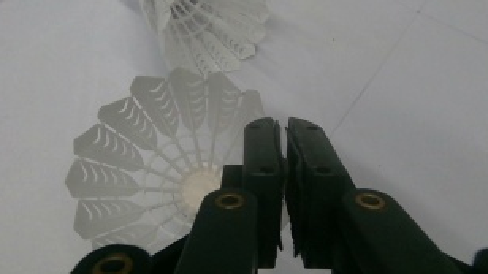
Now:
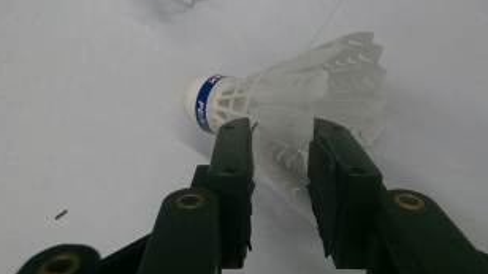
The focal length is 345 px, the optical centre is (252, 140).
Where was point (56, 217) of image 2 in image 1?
out of view
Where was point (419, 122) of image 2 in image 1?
hidden
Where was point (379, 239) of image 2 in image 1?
on the gripper
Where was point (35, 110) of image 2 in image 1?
[34, 181]
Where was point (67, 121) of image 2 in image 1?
[69, 198]
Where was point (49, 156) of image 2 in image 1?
[49, 236]
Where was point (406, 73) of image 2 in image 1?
[408, 193]
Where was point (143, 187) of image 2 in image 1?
out of view
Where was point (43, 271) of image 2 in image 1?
on the gripper
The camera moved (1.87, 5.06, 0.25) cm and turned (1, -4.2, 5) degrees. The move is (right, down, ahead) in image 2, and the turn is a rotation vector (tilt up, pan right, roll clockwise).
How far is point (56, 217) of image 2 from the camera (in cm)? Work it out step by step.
Match in image 1: out of view, so can't triangulate
Depth ≈ 15.7 cm
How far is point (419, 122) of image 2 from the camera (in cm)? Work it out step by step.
Match in image 1: hidden, so can't triangulate
Depth ≈ 14.3 cm
